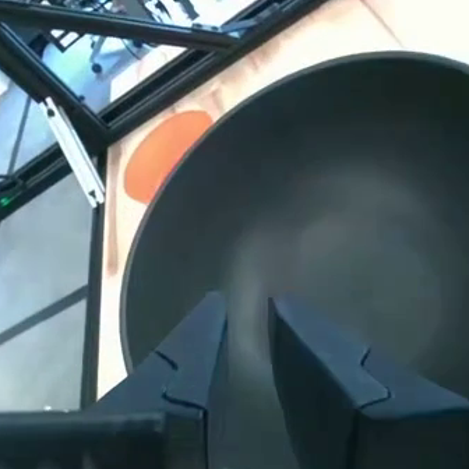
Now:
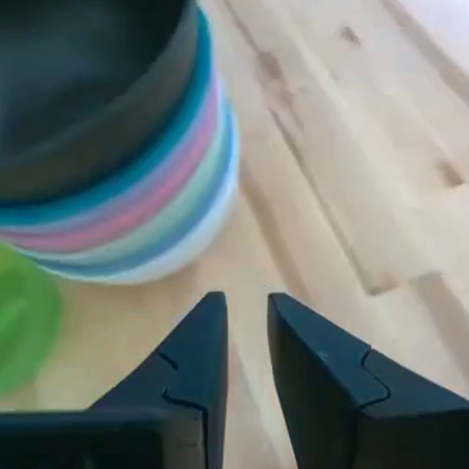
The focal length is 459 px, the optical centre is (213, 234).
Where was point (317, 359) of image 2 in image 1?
on the gripper
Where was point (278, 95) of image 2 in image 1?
out of view
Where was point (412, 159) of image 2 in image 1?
out of view
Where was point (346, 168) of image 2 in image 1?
out of view
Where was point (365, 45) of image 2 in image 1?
out of view
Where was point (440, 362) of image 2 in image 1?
out of view
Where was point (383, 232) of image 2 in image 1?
out of view
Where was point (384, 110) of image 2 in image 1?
out of view
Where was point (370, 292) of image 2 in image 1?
out of view
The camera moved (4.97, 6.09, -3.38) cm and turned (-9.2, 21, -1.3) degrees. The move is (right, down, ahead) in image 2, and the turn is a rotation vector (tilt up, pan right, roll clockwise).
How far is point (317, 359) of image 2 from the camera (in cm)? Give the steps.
In image 1: it moves with the camera, so can't triangulate
Depth by eye ≈ 7.5 cm
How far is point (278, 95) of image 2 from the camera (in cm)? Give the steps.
In image 1: out of view, so can't triangulate
Depth by eye ≈ 35.5 cm
